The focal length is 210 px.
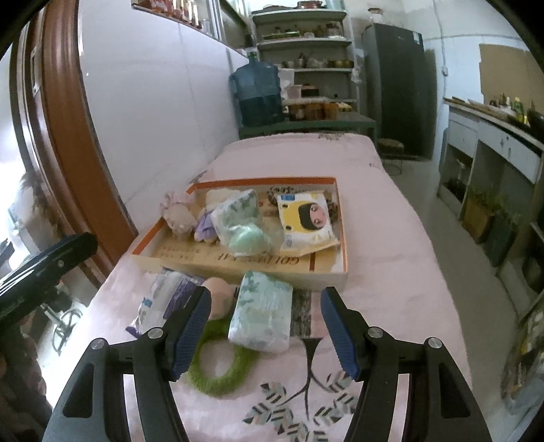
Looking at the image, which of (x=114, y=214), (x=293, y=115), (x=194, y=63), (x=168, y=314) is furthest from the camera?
(x=293, y=115)

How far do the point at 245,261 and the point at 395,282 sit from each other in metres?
0.195

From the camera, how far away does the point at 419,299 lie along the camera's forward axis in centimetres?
19.3

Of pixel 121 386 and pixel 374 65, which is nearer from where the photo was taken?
pixel 121 386

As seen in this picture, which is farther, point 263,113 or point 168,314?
point 263,113

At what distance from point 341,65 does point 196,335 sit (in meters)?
2.402

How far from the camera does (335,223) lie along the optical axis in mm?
311

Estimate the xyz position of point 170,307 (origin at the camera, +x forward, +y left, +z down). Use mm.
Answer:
(206, 114, 95)

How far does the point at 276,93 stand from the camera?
3.573 feet

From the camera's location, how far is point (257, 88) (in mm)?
1071

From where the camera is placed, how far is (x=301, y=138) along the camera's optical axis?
2.342 ft

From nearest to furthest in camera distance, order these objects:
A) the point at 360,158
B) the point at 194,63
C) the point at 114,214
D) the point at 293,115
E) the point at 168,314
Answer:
the point at 168,314 < the point at 114,214 < the point at 360,158 < the point at 194,63 < the point at 293,115

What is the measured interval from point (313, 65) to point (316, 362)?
238.3 centimetres

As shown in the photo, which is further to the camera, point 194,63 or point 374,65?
point 374,65

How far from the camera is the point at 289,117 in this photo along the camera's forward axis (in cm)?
117.8

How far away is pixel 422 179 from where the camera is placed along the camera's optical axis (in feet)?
5.081

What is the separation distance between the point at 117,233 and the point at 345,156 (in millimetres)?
588

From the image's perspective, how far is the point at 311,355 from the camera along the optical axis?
169 millimetres

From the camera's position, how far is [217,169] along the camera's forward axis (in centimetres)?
59.5

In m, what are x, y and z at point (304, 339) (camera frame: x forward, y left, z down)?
(0.184, -0.033, 0.115)

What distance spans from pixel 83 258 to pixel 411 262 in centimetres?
35.2

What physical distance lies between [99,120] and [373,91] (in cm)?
233.4

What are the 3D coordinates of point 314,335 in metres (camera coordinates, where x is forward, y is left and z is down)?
(0.186, -0.043, 0.112)
